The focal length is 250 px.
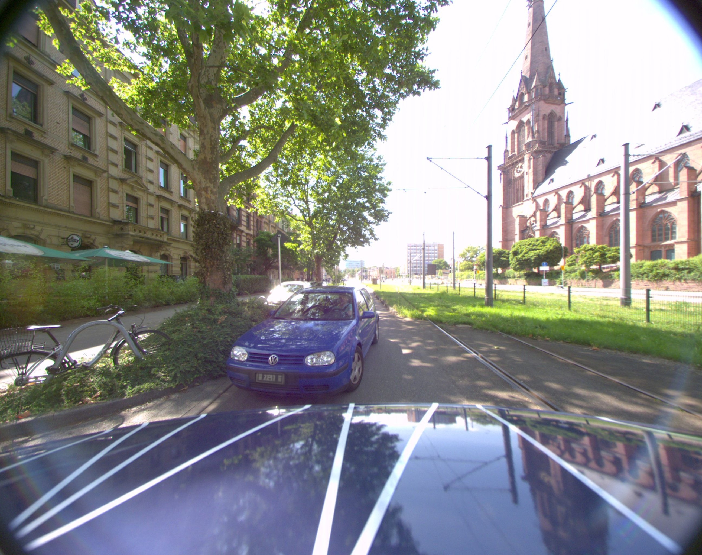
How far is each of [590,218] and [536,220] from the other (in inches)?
604

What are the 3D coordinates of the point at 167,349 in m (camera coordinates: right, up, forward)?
(-3.10, -1.15, 4.13)

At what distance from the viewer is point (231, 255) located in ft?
86.0

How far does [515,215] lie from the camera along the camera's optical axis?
215 ft

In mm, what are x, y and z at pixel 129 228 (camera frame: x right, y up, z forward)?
(-14164, 3279, 15664)

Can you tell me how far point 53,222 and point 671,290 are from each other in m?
47.1

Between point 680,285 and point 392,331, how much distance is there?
1295 inches

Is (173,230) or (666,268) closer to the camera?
(173,230)

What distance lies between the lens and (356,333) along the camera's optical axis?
12.4ft

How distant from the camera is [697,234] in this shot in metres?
32.0

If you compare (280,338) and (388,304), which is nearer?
(280,338)

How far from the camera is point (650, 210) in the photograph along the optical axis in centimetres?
3628

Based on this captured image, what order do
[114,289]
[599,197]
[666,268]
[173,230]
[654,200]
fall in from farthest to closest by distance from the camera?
[599,197], [654,200], [666,268], [173,230], [114,289]

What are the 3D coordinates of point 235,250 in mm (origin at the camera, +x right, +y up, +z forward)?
(-12379, 3153, 26093)

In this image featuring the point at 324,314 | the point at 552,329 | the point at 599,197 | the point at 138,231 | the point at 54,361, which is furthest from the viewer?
the point at 599,197

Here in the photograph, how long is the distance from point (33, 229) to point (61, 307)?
7.78 meters

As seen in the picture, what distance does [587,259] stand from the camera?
100ft

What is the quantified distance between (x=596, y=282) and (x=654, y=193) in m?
22.9

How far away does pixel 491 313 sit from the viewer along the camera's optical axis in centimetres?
972

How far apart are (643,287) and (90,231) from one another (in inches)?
1860

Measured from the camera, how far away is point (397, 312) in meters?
10.7

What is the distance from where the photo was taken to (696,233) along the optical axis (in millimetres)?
32044

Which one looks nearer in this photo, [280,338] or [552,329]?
[280,338]
